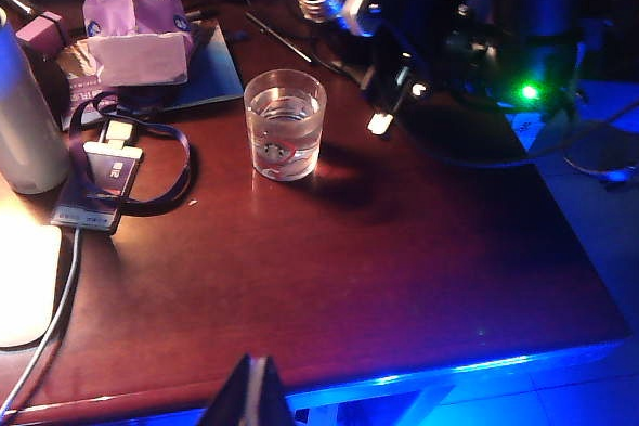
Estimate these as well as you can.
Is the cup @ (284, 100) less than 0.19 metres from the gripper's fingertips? Nope
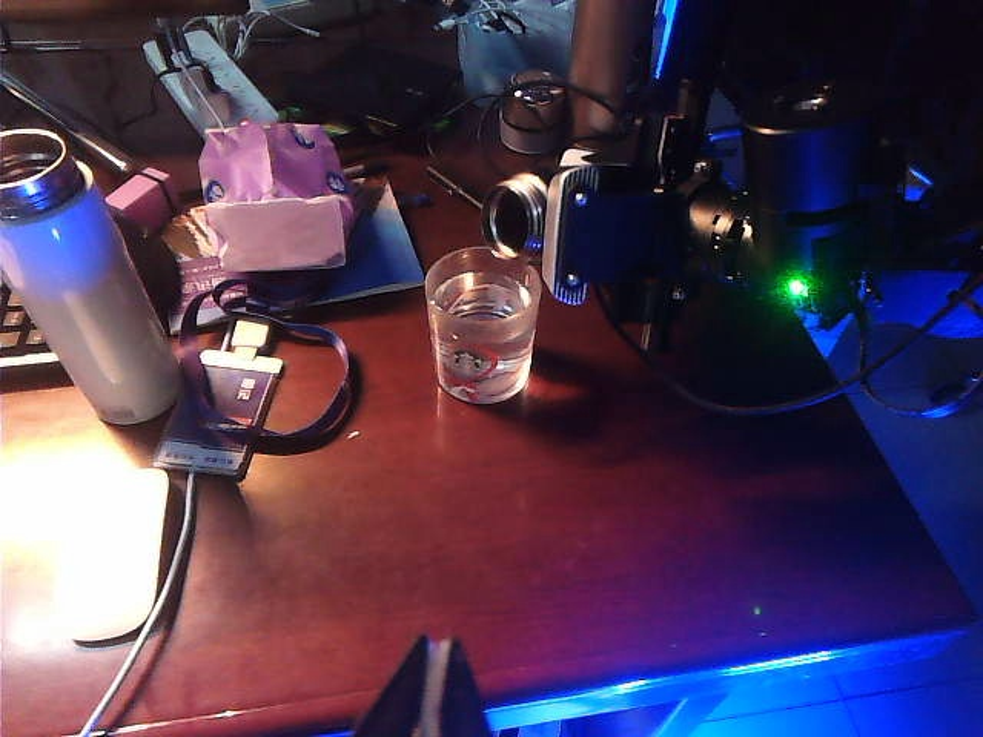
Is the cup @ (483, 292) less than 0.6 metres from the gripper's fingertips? Yep
